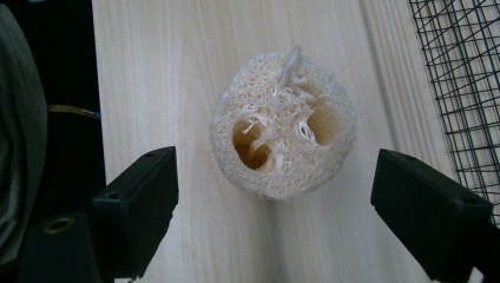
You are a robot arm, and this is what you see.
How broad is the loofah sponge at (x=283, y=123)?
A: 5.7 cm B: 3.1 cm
A
